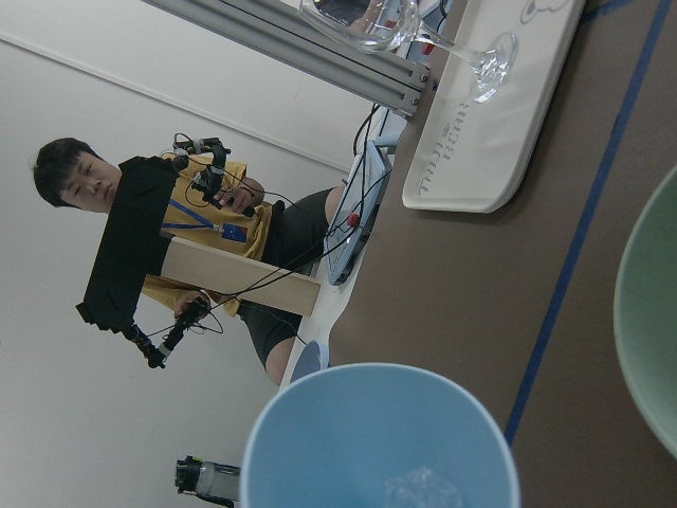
Q1. Which one is more distant from the lens: point (145, 52) or point (599, 418)? Return JSON.
A1. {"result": "point (145, 52)"}

Q2. Tell me if point (524, 264) is nearer to the camera than 200 millimeters. Return JSON.
A2. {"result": false}

Q3. What's the camera's distance to point (4, 308)? Measure in millimeters. Roughly is fine. Return JSON.
A3. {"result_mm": 2271}

Q4. whether point (529, 296) is farther from the viewer than point (298, 230)
Return JSON.
A4. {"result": false}

Q5. Give me the depth of point (659, 260). Measure in millimeters. Roughly is fine. Return JSON.
A5. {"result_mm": 192}

